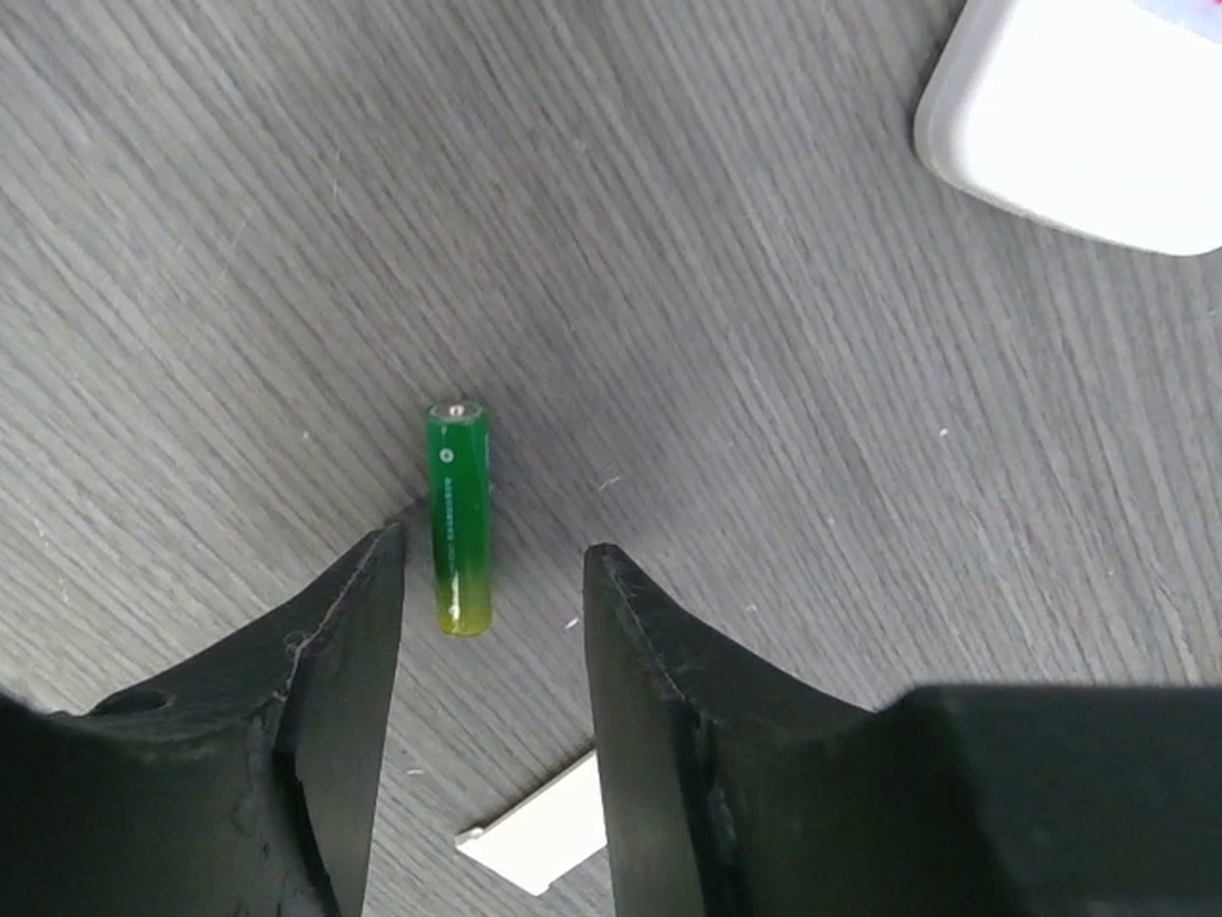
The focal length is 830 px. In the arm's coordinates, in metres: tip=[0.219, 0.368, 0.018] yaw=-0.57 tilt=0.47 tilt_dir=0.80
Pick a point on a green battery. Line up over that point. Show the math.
Green battery: pixel (459, 419)
Going straight down, the gripper lands at: (490, 554)
Offset right in the picture ≈ -0.006 m
Offset up in the picture ≈ 0.027 m
Picture right, in the arm's axes = (cos(yaw), sin(yaw)) = (cos(-0.57), sin(-0.57)) = (0.842, -0.540)
Picture up, in the arm's axes = (-sin(yaw), cos(yaw)) = (0.540, 0.842)
Move = offset right × picture right + offset up × picture up = -0.006 × (0.842, -0.540) + 0.027 × (0.540, 0.842) = (0.010, 0.026) m
Target = tip + move = (0.219, 0.368) + (0.010, 0.026) = (0.229, 0.394) m
Length of the move = √(0.010² + 0.026²) = 0.028 m
Lined up before moving (within 0.02 m)? 0.028 ≥ 0.02, so no
